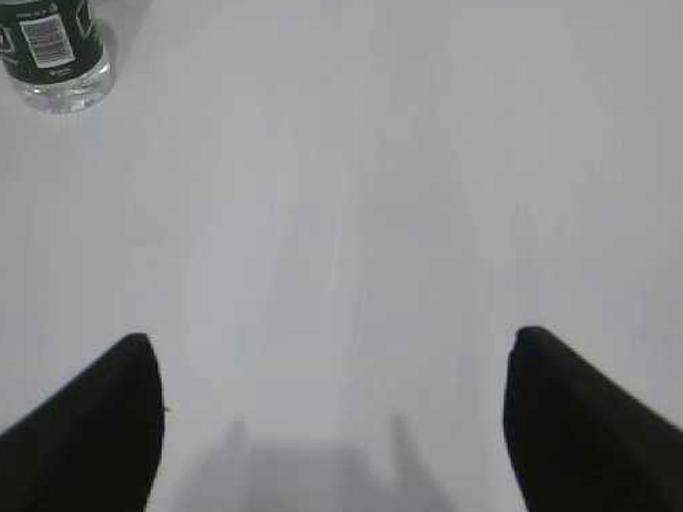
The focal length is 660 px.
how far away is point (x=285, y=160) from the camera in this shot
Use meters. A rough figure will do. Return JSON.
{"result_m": 0.37}
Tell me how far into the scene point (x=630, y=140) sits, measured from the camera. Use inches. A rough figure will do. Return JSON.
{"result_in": 15}
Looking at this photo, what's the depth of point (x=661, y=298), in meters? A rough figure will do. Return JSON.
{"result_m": 0.32}
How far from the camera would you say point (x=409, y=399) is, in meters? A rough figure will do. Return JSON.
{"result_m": 0.30}
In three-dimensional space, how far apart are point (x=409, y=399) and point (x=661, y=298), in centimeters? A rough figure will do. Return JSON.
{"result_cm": 14}
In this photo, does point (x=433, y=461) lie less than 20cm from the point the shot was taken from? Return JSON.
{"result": false}
